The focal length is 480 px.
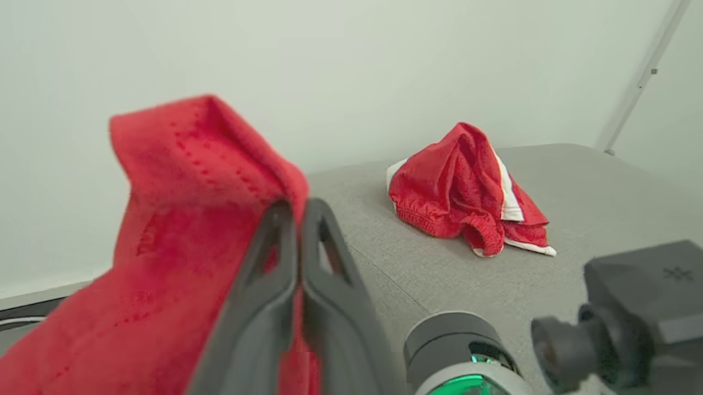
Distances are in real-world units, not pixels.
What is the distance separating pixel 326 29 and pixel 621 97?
114.8 cm

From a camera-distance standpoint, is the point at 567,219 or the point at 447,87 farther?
the point at 447,87

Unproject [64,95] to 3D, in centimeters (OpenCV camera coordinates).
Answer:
(-33.9, -12.1, 52.1)

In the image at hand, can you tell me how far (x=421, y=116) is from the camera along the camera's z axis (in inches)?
39.60

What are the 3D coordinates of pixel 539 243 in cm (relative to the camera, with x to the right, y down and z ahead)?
(21.3, 5.3, 59.4)

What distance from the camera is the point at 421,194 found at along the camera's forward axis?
0.59 m

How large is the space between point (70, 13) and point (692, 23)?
4.436ft

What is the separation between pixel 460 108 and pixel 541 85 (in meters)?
0.30

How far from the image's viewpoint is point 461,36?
37.53 inches

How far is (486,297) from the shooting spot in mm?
503

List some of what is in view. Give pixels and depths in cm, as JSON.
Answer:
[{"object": "crumpled garment", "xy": [457, 193], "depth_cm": 59.2}]

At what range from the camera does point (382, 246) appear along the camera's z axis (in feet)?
1.83

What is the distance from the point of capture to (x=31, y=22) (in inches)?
18.04

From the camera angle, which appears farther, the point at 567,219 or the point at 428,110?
the point at 428,110

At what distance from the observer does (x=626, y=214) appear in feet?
2.43

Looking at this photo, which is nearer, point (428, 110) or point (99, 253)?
point (99, 253)

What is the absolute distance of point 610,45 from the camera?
1386 mm

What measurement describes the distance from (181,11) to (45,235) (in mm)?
351
